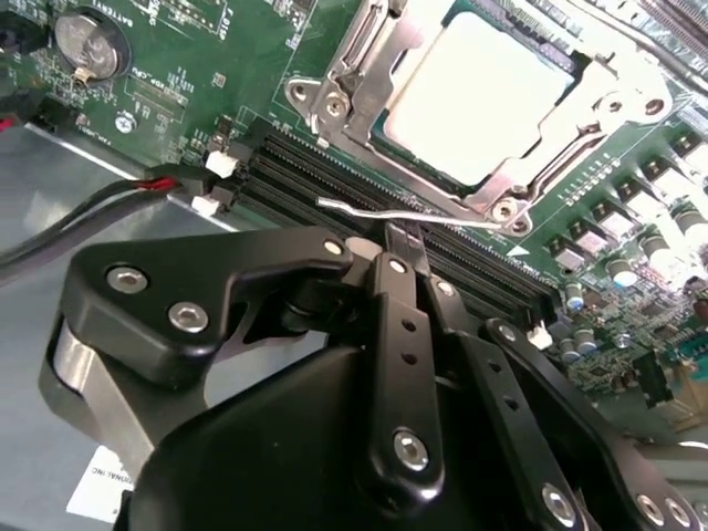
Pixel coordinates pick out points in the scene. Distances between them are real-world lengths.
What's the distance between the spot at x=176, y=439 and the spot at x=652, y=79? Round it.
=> 0.15 m
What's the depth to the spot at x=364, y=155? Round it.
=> 0.15 m
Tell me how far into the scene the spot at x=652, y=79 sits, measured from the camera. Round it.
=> 0.12 m
